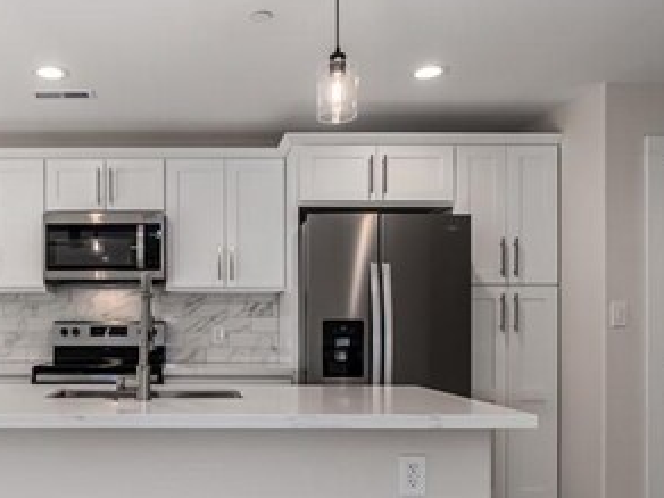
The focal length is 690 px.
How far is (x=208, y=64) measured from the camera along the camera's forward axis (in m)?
3.39

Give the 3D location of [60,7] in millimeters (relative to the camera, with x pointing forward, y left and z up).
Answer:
(2674, 1077, 949)

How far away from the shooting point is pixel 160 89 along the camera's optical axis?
368 cm

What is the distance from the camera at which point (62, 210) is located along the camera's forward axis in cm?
403

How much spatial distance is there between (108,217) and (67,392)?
188 centimetres

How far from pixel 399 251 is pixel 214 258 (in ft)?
3.67

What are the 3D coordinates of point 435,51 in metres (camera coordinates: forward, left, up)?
(3.43, -0.43, 0.88)

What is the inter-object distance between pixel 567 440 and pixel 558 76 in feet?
6.39

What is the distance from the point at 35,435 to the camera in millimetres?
1841

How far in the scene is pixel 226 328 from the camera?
4.48 metres

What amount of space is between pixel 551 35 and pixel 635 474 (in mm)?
2215

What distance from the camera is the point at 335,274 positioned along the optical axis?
3.82 meters

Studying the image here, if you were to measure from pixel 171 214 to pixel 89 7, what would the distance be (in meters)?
1.66

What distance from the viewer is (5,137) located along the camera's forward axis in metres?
4.26

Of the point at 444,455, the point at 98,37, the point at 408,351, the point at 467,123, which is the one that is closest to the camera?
the point at 444,455

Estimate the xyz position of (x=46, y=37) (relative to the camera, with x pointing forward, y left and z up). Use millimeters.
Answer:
(2928, 1247, 921)

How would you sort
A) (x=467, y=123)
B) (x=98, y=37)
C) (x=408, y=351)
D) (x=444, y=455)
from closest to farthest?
(x=444, y=455), (x=98, y=37), (x=408, y=351), (x=467, y=123)

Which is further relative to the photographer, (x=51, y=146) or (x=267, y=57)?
(x=51, y=146)

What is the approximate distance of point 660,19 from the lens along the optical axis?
3270mm

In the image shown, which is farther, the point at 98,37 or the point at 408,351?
the point at 408,351

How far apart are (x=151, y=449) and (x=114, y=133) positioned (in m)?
2.96

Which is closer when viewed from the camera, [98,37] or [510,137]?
[98,37]

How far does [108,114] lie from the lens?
402 centimetres
